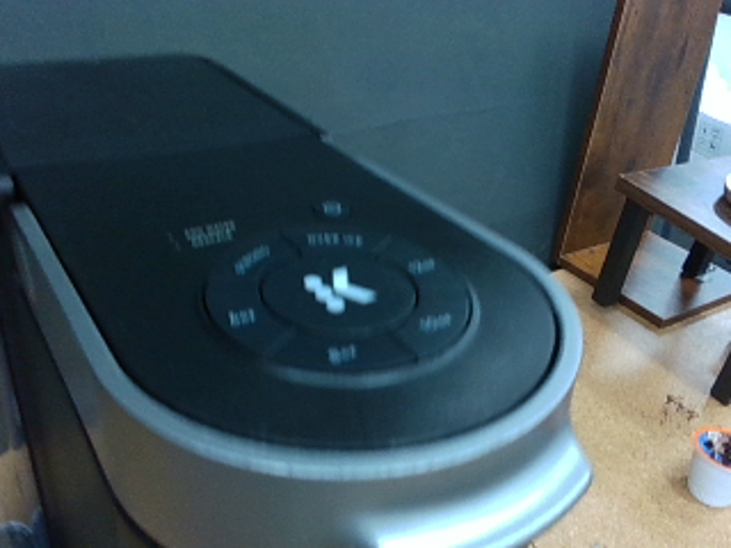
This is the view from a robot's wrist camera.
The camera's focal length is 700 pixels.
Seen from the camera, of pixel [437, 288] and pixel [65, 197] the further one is pixel [65, 197].
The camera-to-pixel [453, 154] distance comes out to 71.2 cm.
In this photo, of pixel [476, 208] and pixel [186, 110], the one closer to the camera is pixel [186, 110].
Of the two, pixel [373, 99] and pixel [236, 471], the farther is pixel [373, 99].
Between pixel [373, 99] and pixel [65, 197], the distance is 44.6 cm.
